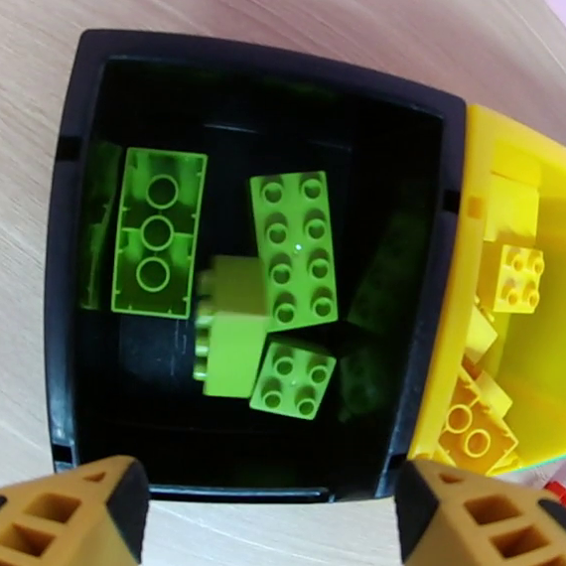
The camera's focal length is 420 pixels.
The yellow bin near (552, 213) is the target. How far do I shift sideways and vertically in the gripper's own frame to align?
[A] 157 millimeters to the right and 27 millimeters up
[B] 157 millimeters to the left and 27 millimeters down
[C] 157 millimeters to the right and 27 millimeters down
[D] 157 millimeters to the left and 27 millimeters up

[A] 157 millimeters to the right and 27 millimeters up

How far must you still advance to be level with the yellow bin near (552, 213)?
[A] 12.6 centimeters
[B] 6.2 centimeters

[A] 12.6 centimeters

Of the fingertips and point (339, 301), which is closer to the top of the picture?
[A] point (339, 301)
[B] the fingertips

[A] point (339, 301)

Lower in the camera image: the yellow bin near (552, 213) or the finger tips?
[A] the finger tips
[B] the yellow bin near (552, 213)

[A] the finger tips

